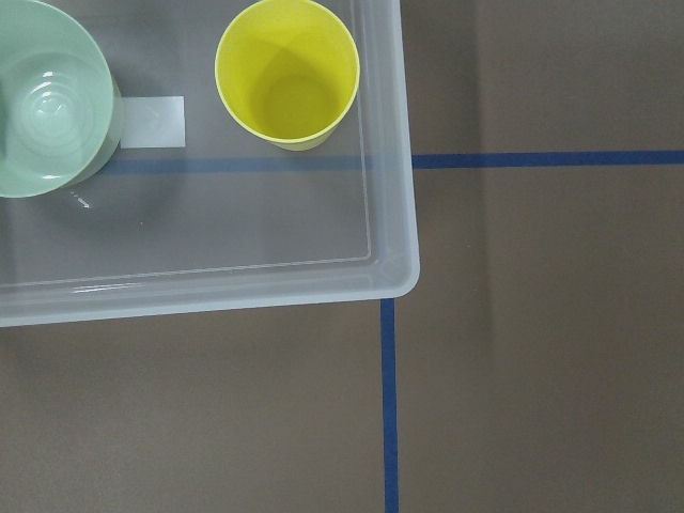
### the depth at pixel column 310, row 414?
Estimated at 35.2 centimetres.

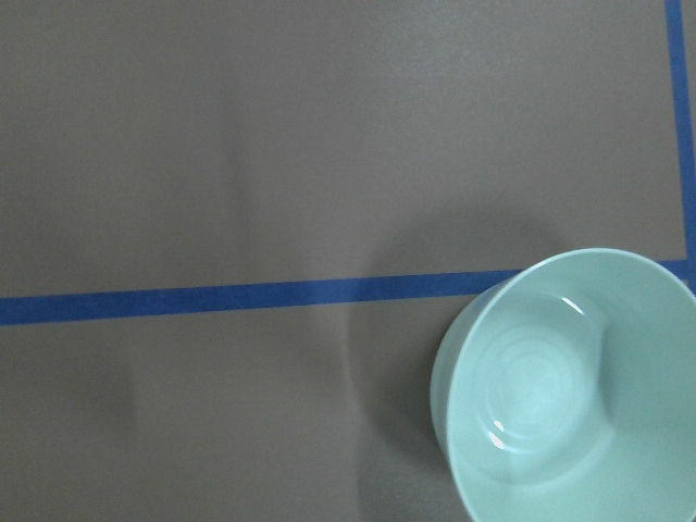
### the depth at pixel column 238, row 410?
Estimated at 19.8 centimetres.

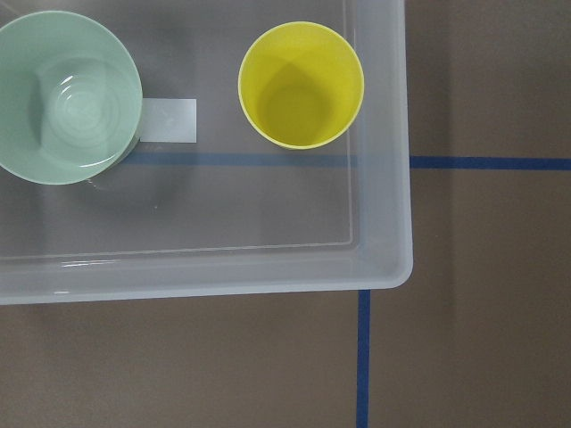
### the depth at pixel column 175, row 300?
Estimated at 33.4 centimetres.

